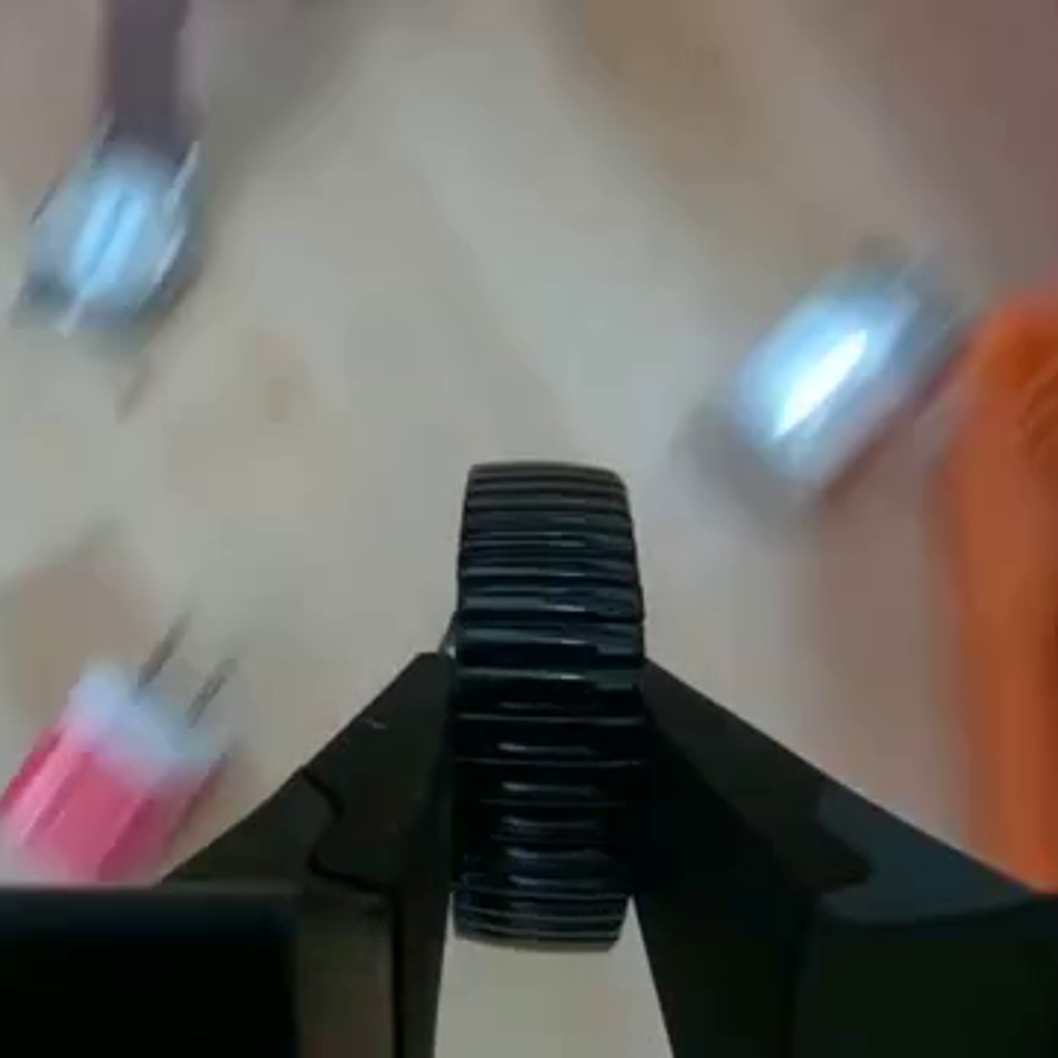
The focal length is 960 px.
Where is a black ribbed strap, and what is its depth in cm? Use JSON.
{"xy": [551, 612], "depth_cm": 9.6}
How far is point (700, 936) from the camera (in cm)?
7.6
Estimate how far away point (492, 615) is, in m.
0.096
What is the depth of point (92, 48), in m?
0.233
